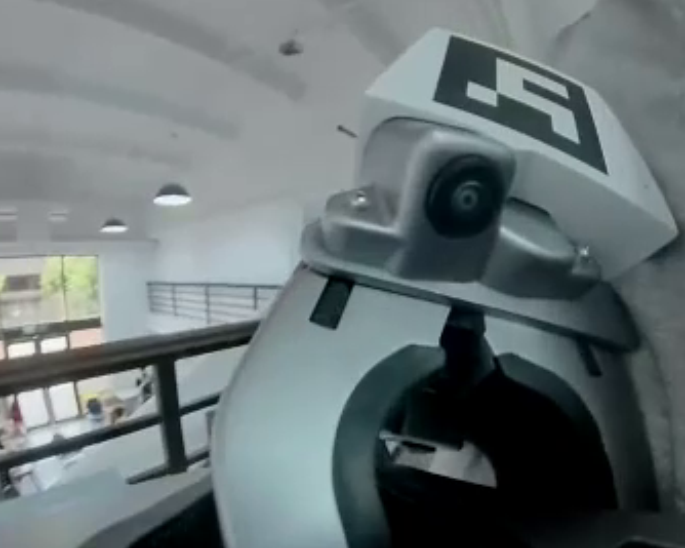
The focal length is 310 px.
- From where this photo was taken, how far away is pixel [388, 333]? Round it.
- 8 cm
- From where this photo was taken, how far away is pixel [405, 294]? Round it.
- 9 cm
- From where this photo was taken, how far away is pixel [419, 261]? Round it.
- 8 cm
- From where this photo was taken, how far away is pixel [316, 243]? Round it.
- 9 cm
